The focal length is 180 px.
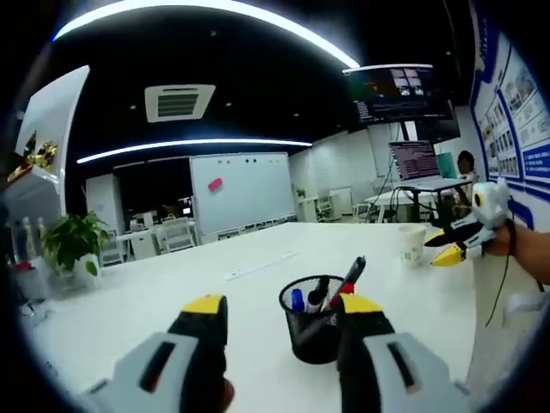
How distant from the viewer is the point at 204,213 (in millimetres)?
1244

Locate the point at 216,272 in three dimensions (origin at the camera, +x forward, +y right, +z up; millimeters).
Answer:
(554, -222, -211)

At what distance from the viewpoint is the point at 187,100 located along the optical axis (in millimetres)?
1920

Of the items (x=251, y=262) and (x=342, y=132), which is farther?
(x=342, y=132)

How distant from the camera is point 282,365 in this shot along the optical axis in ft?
0.568

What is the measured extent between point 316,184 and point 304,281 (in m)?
6.086

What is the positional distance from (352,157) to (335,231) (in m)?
4.866

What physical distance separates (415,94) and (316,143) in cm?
560.0

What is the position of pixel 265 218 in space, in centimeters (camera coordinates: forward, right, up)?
(152.6, -13.6, -7.3)

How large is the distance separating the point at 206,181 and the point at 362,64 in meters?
2.671

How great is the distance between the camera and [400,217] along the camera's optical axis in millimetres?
2310

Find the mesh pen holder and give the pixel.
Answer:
(314, 331)

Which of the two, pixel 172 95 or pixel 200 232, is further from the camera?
pixel 172 95

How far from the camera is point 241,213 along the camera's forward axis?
4.604ft

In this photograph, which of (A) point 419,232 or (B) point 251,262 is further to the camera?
(B) point 251,262

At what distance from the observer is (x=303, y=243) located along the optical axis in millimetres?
765

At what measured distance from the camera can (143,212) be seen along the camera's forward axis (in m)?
4.401

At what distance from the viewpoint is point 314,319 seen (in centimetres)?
15.6

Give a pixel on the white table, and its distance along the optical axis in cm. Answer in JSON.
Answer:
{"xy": [173, 292], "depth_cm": 40.5}
